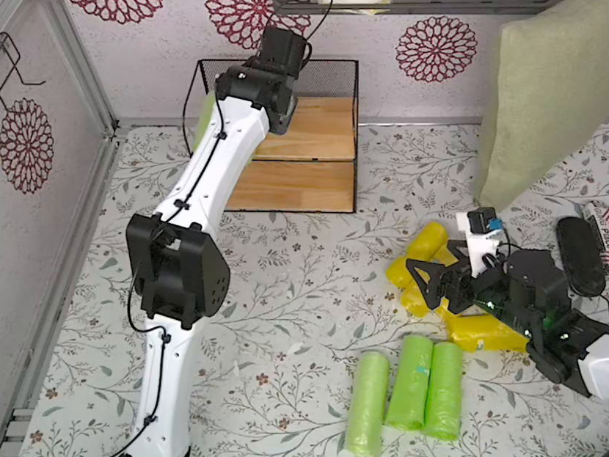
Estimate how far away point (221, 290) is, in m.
0.634
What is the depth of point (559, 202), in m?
1.101
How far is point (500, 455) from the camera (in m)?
0.807
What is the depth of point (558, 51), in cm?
84.7
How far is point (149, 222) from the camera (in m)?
0.581
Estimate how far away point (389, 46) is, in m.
1.151
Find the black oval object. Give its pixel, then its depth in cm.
(585, 233), 103.3 cm
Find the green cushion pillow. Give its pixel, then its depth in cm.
(563, 65), 85.9 cm
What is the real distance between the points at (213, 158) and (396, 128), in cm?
67.3
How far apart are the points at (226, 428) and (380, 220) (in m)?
0.458
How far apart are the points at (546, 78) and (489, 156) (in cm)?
18.8
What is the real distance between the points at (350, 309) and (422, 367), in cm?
16.7
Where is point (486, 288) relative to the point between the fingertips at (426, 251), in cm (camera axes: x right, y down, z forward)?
6.3, 3.5, -10.6
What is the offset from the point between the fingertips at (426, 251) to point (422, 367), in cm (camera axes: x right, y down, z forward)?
-0.5, 18.0, 0.6
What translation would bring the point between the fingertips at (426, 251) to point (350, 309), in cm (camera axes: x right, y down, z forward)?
-11.5, 11.7, 11.4
